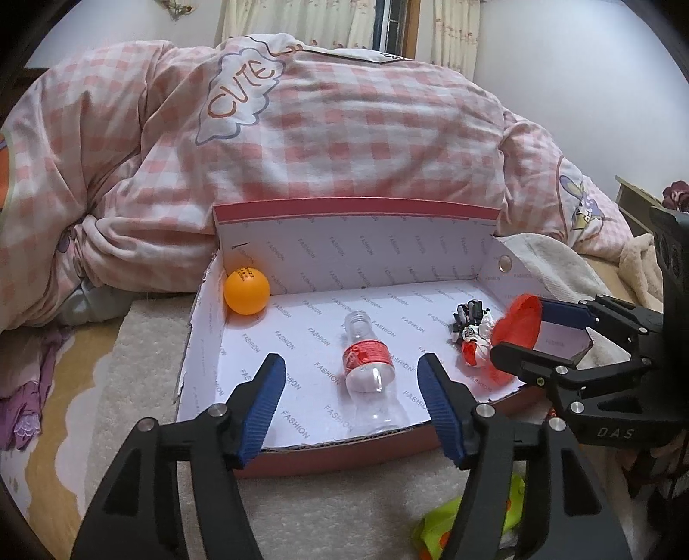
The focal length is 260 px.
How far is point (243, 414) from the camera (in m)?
0.074
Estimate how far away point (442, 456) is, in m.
0.130
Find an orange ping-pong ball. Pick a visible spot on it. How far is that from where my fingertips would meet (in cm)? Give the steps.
Where the fingertips would meet: at (349, 358), depth ~ 13.1 cm
Orange ping-pong ball: at (246, 291), depth ~ 19.6 cm
Forward = object depth - fingertip depth = 19.6 - 13.1 = 6.5 cm
Right of the fingertips ~ -8.1 cm
Down from the fingertips ~ -3.3 cm
Distance = sqrt(forward**2 + right**2 + down**2) = sqrt(6.5**2 + (-8.1)**2 + (-3.3)**2) = 10.9 cm
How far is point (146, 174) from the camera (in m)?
0.174
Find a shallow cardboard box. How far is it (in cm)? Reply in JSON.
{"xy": [345, 259], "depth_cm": 23.7}
